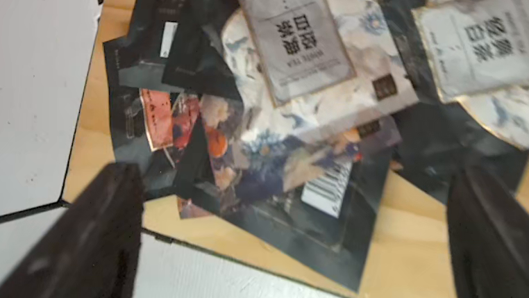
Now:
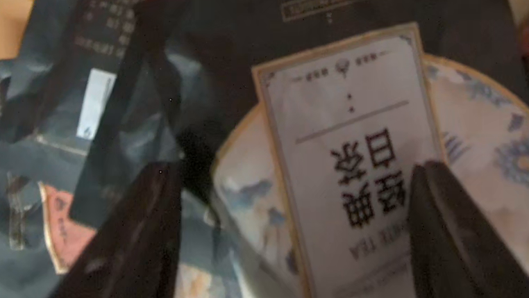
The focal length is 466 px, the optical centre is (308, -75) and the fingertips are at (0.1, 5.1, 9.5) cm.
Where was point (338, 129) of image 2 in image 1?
[280, 16]
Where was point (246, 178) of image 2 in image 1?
[236, 37]
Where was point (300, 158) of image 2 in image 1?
[262, 28]
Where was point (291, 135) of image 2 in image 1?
[256, 19]
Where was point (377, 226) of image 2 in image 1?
[301, 54]
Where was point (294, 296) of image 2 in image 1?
[260, 83]
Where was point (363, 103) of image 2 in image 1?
[291, 3]
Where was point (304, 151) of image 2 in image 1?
[263, 25]
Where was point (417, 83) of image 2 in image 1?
out of view
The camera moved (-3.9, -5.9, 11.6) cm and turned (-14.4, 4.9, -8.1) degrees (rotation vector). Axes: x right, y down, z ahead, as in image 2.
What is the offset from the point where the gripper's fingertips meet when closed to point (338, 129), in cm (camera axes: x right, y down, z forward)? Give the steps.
Match in image 1: (280, 16)
Lens distortion: small
Without the rotation = (280, 16) rotated by (14.4, -4.9, 8.1) degrees = (236, -109)
Disparity in y = -109 − 129 = -238 px
Pixels from centre = -109 − (-75) = -34 px
Depth = (focal length × move down − pixels from centre × move ahead) / disparity = (466 × (-5.9) − (-34) × 11.6) / (-238) = (-2749.4 − (-394.4)) / (-238) = -2355 / (-238) = 9.9 cm
Right of the camera ≈ 0.6 cm
Down from the camera ≈ 4.1 cm
From the fingertips = (right, down, depth) − fingertips = (0.6, 4.1, 9.9) − (0.1, 5.1, 9.5) = (0.5, -1.0, 0.4) cm
Between the fingers? maybe
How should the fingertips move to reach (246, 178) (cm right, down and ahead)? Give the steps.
Match in image 1: (236, 37)
Lens distortion: small
Without the rotation = (236, 37) rotated by (14.4, -4.9, 8.1) degrees = (190, -95)
Disparity in y = -95 − 178 = -273 px
Pixels from centre = -95 − (-75) = -20 px
Depth = (focal length × move down − pixels from centre × move ahead) / disparity = (466 × (-5.9) − (-20) × 11.6) / (-273) = (-2749.4 − (-232)) / (-273) = -2517.4 / (-273) = 9.2 cm
Right of the camera ≈ -1.2 cm
Down from the camera ≈ 4.7 cm
From the fingertips = (right, down, depth) − fingertips = (-1.2, 4.7, 9.2) − (0.1, 5.1, 9.5) = (-1.3, -0.4, -0.3) cm
Between the fingers? yes
